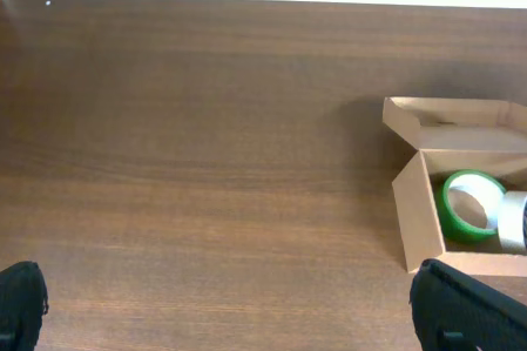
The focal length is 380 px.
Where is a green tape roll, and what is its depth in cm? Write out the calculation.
Position in the image: (473, 182)
Edge pixels: (459, 240), (475, 170)
Apparent span = sqrt((475 - 459)^2 + (240 - 170)^2) = 72 px
Real span ≈ 9.9 cm
Distance from the camera = focal length * real span / apparent span = 380 * 9.9 / 72 = 52.2 cm
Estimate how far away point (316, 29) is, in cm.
73.3
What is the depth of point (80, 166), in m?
0.592
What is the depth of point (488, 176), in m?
0.514
